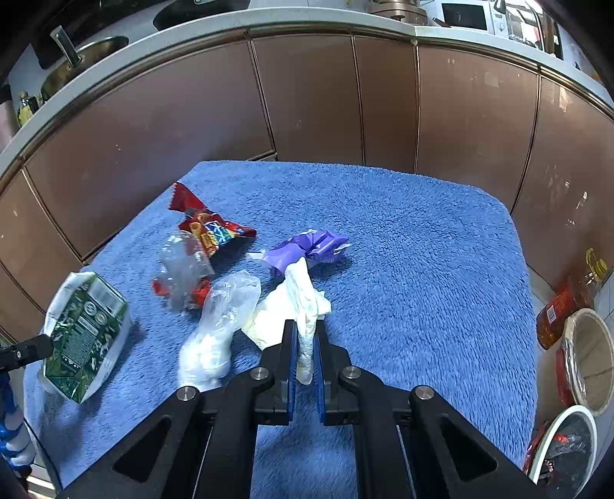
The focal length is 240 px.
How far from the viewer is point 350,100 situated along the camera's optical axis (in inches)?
21.21

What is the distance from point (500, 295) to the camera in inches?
5.88

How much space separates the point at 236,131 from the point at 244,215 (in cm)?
31.4

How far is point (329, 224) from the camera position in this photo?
0.789 feet

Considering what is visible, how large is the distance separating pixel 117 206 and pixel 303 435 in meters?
0.56

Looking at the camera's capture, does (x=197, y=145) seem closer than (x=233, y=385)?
No

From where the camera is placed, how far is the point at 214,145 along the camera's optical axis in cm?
45.2

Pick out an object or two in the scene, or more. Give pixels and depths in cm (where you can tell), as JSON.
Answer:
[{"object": "round basket", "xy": [587, 361]}, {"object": "dark liner", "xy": [572, 470]}, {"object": "red snack wrapper", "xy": [209, 228], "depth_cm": 20.3}, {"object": "purple wrapper", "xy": [311, 248], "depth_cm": 18.2}, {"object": "white crumpled napkin", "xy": [303, 303], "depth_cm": 12.9}, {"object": "oil bottle", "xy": [560, 311]}]

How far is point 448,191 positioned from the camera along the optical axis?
25.1 centimetres

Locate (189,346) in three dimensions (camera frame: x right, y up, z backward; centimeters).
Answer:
(-7.6, -5.3, -13.9)

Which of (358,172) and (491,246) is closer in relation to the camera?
(491,246)

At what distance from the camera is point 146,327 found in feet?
0.62

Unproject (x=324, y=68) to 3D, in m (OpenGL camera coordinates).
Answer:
(0.055, 0.508, -0.444)

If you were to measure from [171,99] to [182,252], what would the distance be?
40.9 cm

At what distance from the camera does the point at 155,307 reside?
20.5cm

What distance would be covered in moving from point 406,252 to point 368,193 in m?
0.10

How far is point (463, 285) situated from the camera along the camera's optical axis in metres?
0.17

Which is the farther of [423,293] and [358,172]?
[358,172]
